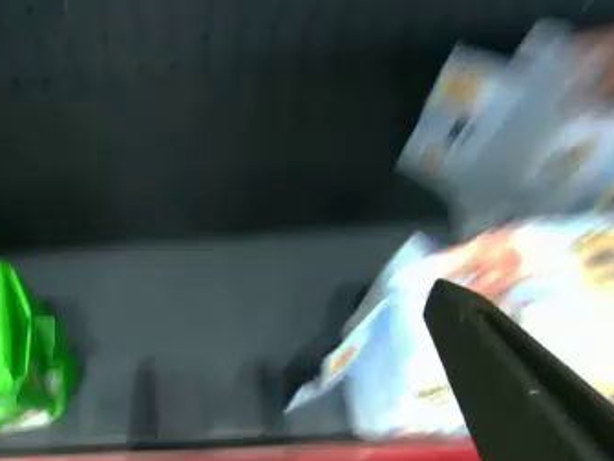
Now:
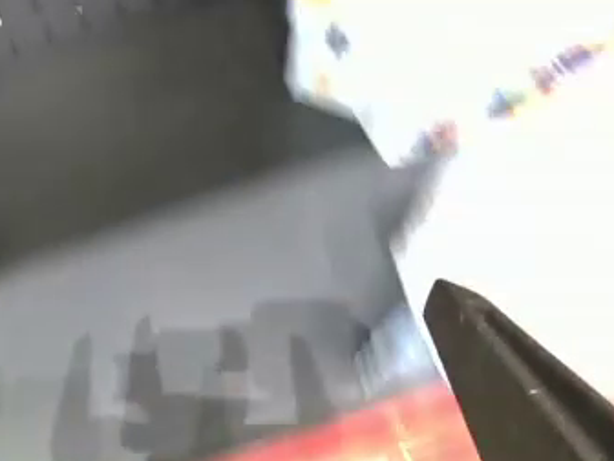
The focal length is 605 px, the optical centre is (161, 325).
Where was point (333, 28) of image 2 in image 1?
[463, 121]
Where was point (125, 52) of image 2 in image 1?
[266, 91]
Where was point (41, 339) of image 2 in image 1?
[144, 309]
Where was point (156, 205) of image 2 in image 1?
[265, 226]
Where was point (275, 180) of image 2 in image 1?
[370, 232]
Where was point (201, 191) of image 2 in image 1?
[306, 225]
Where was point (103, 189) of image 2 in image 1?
[223, 200]
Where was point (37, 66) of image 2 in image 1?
[188, 83]
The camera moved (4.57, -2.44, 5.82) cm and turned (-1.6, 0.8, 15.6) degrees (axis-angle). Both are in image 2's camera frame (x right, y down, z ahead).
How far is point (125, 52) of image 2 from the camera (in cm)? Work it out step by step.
Match in image 1: (266, 91)
Lens distortion: small
Without the rotation = (266, 91) rotated by (1.6, -0.8, -15.6) degrees = (189, 53)
Shift in x = 189 - 125 = 64 px
Pixels from centre = 189 - 161 = 28 px
Depth = (focal length * move right - pixels from centre * move ahead) / shift = (605 * 4.57 - 28 * 5.82) / 64 = (2764.85 - 162.96) / 64 = 2601.89 / 64 = 40.7 cm
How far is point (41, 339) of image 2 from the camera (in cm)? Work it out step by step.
Match in image 1: (144, 309)
Lens distortion: small
Without the rotation = (144, 309) rotated by (1.6, -0.8, -15.6) degrees = (130, 299)
Shift in x = 130 - 41 = 89 px
Pixels from centre = 130 - 161 = -31 px
Depth = (focal length * move right - pixels from centre * move ahead) / shift = (605 * 4.57 - (-31) * 5.82) / 89 = (2764.85 - (-180.42)) / 89 = 2945.27 / 89 = 33.1 cm
